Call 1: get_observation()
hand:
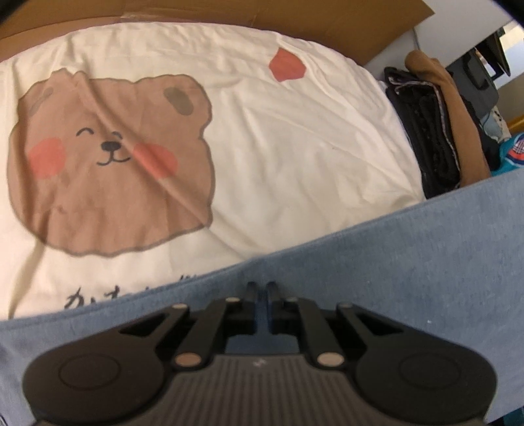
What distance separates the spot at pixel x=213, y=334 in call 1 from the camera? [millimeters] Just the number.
70
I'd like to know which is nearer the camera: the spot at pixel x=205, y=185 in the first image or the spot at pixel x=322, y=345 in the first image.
spot at pixel x=322, y=345 in the first image
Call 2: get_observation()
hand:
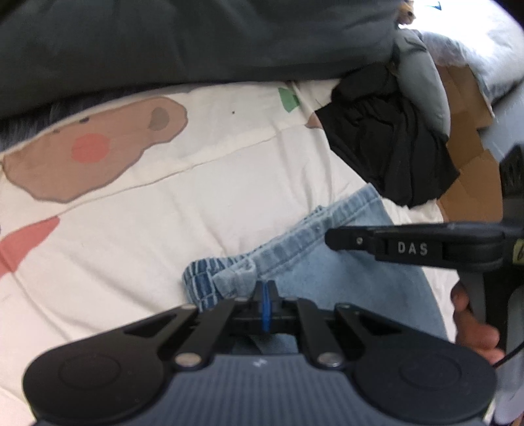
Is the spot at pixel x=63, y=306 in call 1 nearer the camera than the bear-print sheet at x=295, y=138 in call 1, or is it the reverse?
spot at pixel x=63, y=306 in call 1
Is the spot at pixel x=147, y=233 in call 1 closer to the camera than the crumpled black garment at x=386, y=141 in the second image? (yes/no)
yes
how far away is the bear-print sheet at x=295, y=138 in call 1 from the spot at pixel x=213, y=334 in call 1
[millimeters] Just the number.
188
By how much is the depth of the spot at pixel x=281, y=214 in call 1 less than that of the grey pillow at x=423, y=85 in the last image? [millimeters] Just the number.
110
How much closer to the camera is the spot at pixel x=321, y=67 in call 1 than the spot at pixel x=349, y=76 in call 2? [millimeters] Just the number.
50
